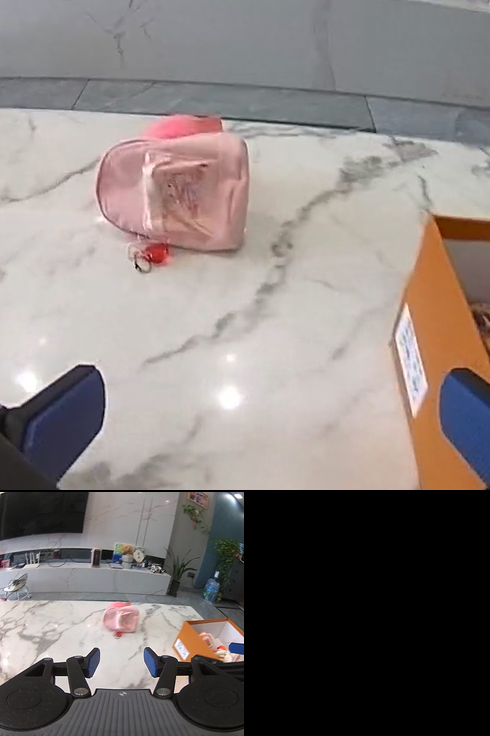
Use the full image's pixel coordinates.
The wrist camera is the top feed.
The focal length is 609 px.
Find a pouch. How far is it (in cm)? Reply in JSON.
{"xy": [174, 192], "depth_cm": 46.9}
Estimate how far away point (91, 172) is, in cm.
57.1
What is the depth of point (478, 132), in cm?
162.2
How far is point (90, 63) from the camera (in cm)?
162.6
